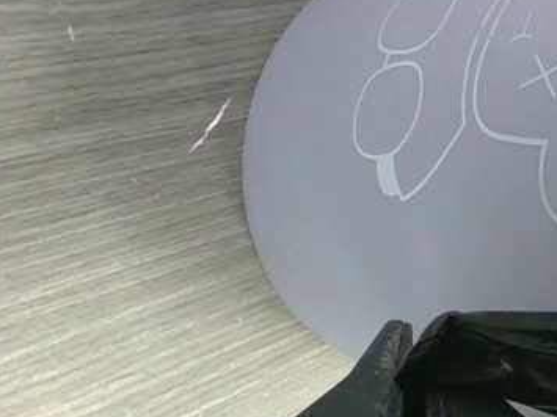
The spot at pixel (397, 43) is at a depth of 207 mm.
Taking depth into account, the spot at pixel (223, 27) and the spot at pixel (112, 90) are 48 mm apart.
The spot at pixel (347, 80) lies at roughly 225 mm from the camera.
Measured from the camera, the spot at pixel (101, 57) is 256 mm away.
Along the camera's viewing axis, the spot at pixel (5, 39) is 243 mm out.
